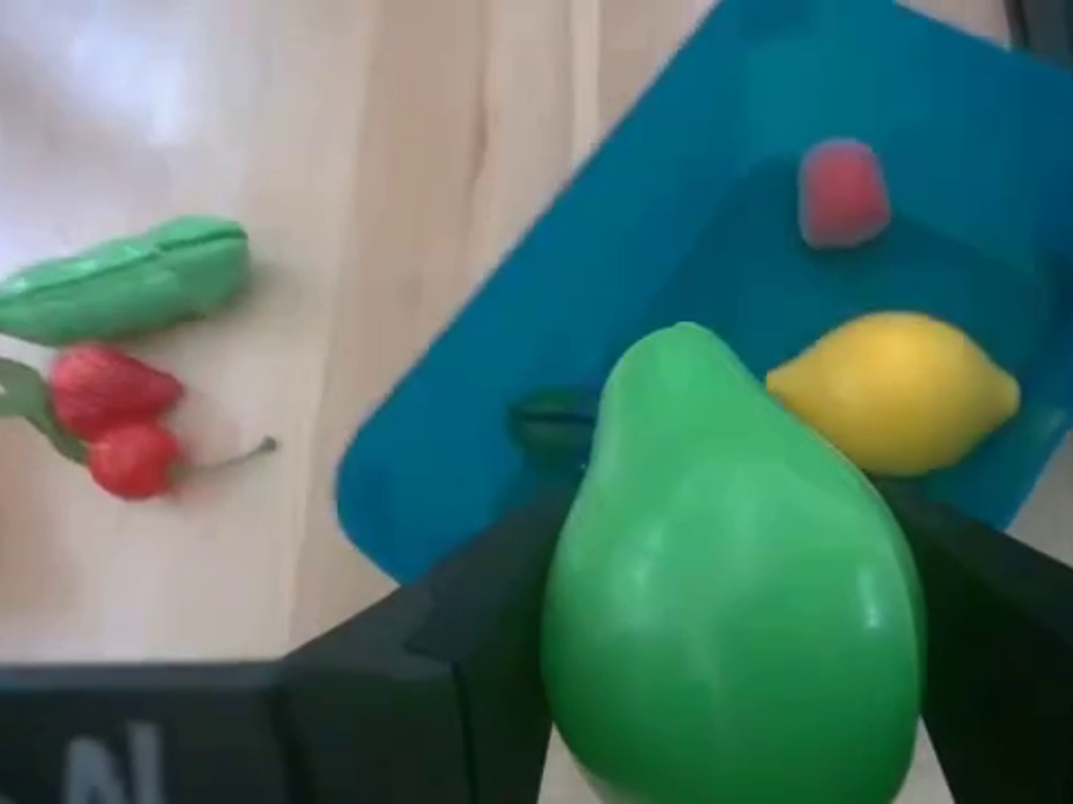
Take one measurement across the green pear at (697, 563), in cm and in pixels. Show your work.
Real size ≈ 3.9 cm
Opposite edges: (553, 563), (913, 563)
Size in pixels = 913 - 553 = 360 px
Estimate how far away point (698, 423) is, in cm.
8.5
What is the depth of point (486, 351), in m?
0.189
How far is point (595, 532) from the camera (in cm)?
7.9
